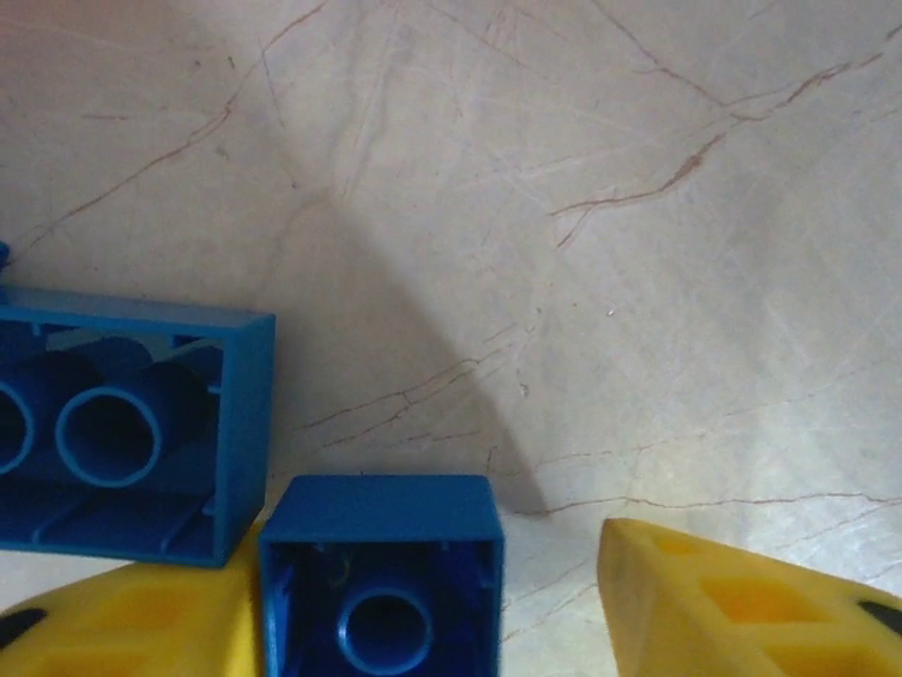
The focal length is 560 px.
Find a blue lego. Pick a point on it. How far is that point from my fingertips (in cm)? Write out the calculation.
Where the fingertips would meet: pixel (447, 549), depth: about 9.3 cm
Blue lego: pixel (384, 564), depth: about 7.6 cm
Forward = object depth - fingertip depth = 7.6 - 9.3 = -1.7 cm
Right of the fingertips: about -0.9 cm
Down from the fingertips: about -0.4 cm
Distance = sqrt(forward^2 + right^2 + down^2) = sqrt((-1.7)^2 + (-0.9)^2 + (-0.4)^2) = 2.0 cm
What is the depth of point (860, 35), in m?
0.086
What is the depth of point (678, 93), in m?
0.086
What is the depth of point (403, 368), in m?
0.091
